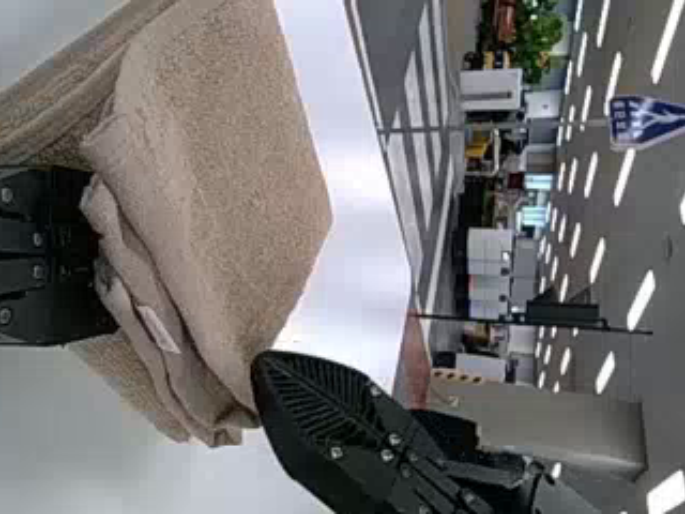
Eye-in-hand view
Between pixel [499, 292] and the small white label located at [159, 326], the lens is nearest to the small white label located at [159, 326].
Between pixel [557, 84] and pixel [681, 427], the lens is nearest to pixel [681, 427].
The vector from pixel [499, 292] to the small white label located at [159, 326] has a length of 8.84 m.
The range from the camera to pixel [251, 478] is 0.35 m.
